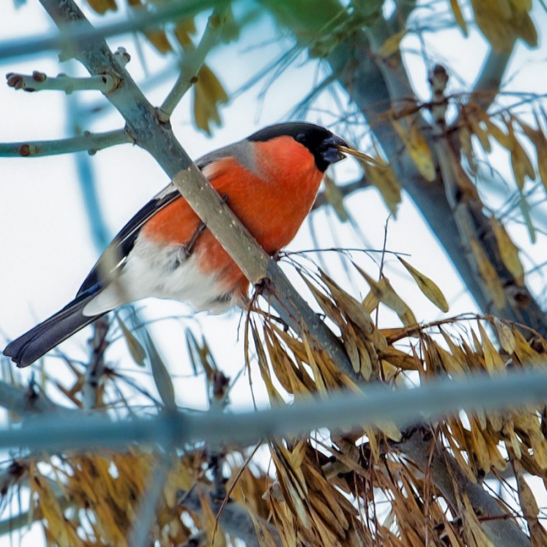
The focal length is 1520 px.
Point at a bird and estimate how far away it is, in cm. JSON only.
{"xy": [187, 244], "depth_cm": 58.0}
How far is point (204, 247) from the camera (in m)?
0.58
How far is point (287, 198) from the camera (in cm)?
57.7
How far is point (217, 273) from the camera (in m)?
0.58
